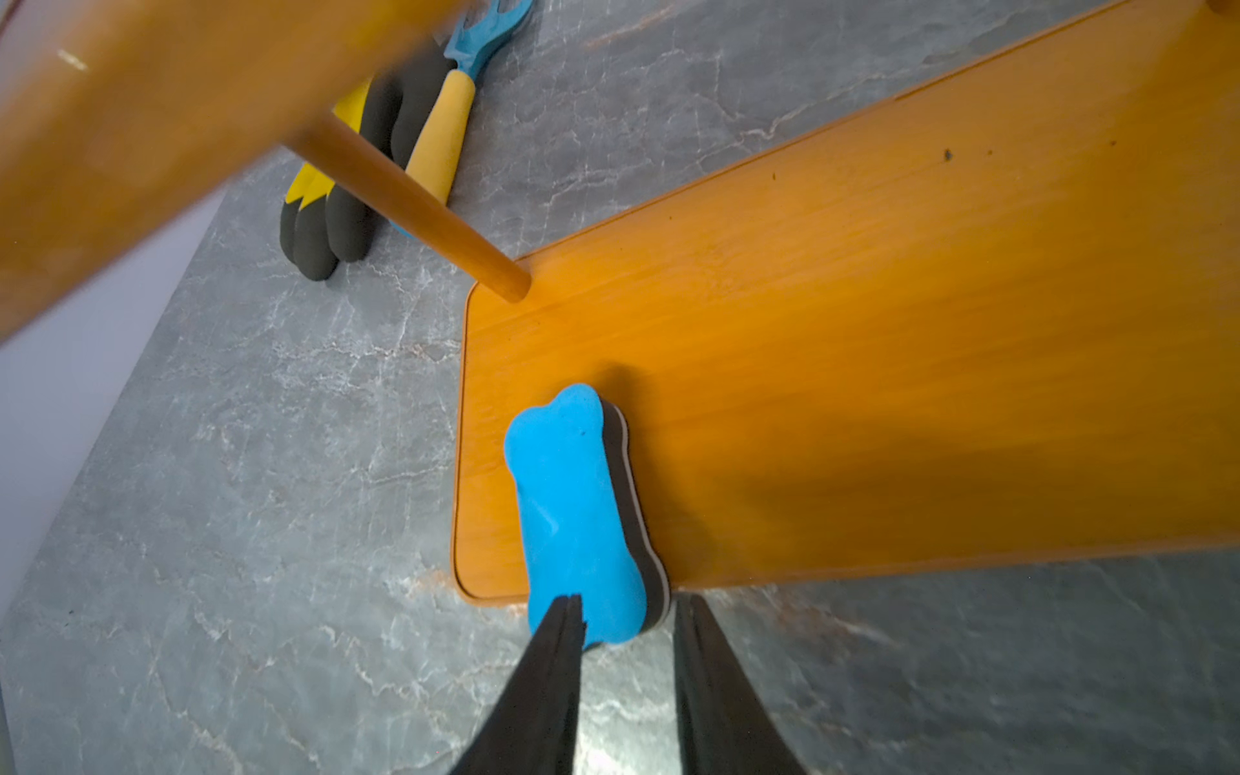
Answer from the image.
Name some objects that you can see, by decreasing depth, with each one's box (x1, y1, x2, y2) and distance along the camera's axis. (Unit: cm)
1. black and yellow glove: [280, 45, 453, 280], 27.0 cm
2. blue garden fork: [406, 0, 533, 203], 24.5 cm
3. orange wooden shelf rack: [452, 0, 1240, 603], 12.0 cm

